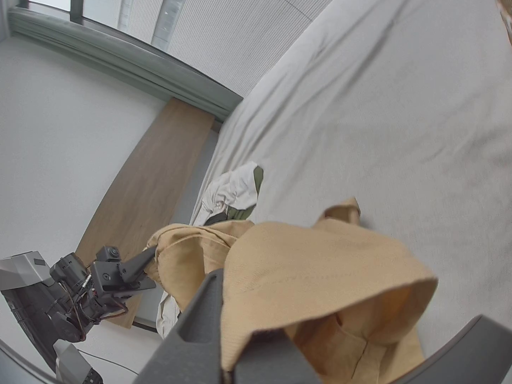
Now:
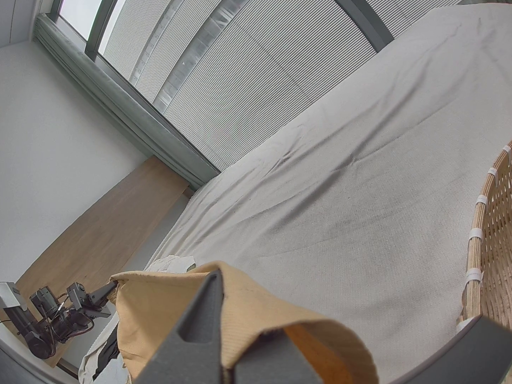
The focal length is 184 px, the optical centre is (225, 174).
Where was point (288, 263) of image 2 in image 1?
[369, 112]
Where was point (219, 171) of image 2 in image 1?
[241, 96]
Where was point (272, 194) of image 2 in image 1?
[321, 77]
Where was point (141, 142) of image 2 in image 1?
[156, 88]
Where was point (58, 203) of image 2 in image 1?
[93, 167]
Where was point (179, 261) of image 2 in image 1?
[239, 171]
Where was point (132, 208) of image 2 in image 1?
[167, 150]
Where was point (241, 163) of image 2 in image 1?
[267, 77]
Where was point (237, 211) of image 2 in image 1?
[286, 107]
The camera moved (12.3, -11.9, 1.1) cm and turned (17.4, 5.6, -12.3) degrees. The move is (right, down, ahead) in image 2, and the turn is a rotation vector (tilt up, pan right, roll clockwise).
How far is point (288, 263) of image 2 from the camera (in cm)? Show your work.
Same point in image 1: (369, 112)
Lens distortion: too large to triangulate
Depth by eye: about 27.8 cm
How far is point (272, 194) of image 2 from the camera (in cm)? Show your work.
Same point in image 1: (321, 77)
Lens distortion: too large to triangulate
Depth by eye: about 49.6 cm
